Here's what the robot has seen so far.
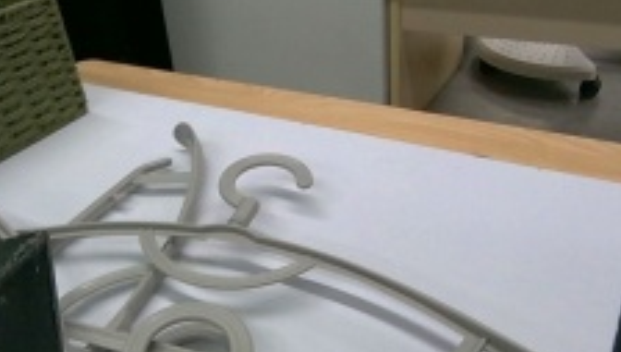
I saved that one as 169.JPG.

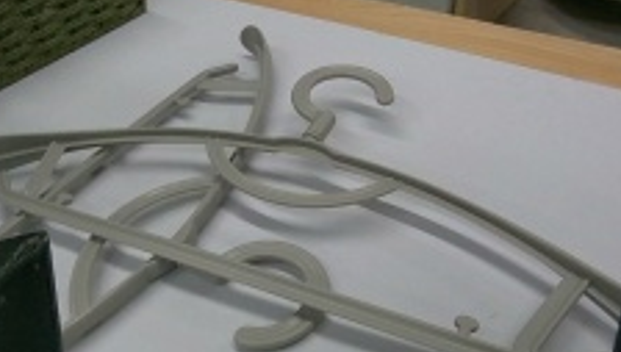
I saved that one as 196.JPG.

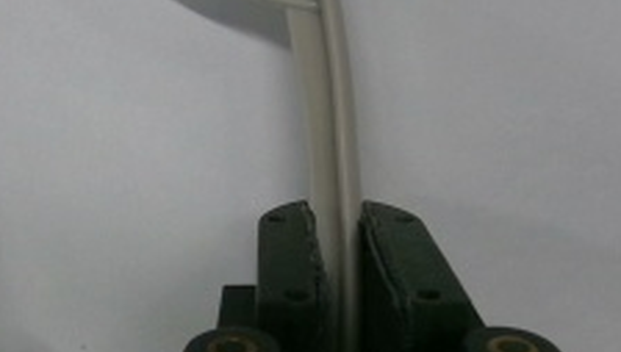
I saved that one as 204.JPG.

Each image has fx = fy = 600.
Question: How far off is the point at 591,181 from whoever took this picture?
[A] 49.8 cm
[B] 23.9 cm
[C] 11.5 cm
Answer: C

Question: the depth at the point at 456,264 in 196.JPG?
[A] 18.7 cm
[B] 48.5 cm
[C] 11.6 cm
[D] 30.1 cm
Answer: D

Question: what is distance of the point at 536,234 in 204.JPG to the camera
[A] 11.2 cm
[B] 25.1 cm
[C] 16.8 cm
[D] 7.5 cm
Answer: A

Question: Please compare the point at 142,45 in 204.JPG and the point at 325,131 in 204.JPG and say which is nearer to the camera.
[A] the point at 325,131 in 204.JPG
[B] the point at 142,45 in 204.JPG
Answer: A

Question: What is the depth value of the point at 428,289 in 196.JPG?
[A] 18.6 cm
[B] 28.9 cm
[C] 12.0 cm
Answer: B

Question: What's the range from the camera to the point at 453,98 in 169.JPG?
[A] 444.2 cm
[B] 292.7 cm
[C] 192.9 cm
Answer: C

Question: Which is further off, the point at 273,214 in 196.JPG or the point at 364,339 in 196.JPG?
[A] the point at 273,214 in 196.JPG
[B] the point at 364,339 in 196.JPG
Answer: A

